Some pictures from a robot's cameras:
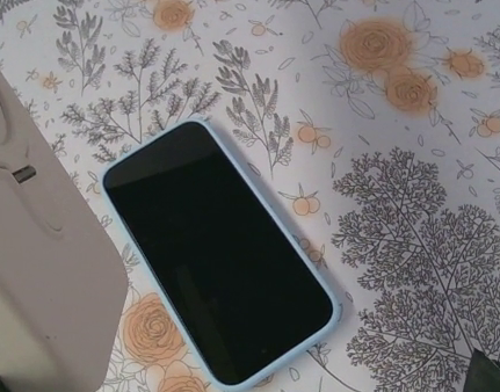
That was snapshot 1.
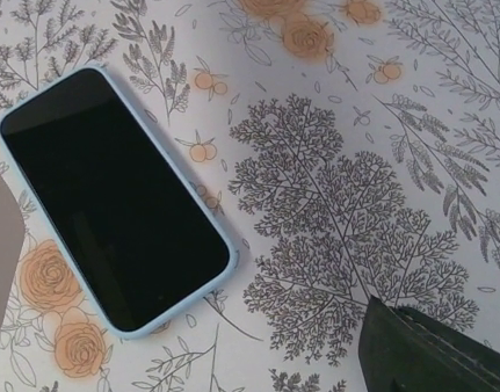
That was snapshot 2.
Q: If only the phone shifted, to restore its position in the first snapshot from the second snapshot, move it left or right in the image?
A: right
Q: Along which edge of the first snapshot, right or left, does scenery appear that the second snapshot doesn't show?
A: left
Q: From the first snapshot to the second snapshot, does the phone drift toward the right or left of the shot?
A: left
